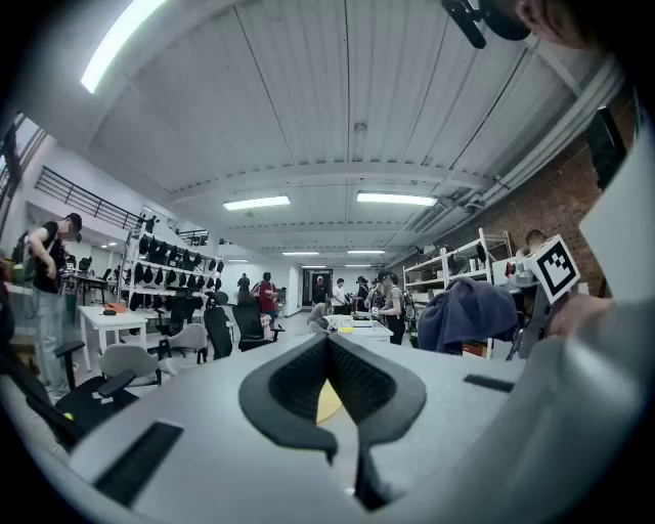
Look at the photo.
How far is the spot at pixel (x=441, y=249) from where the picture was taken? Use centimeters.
I'd estimate 260.8 cm.

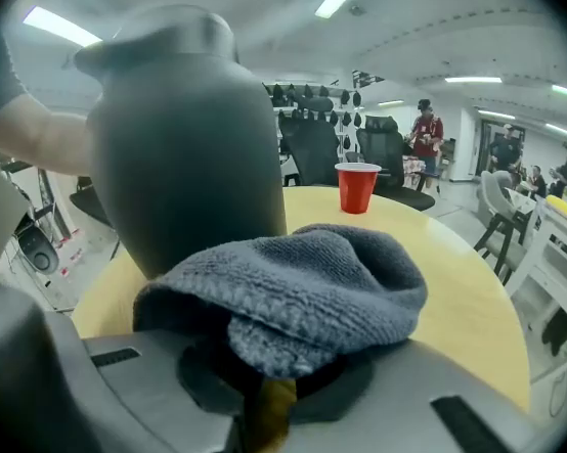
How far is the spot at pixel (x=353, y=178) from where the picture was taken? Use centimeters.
I'd estimate 23.0 cm.

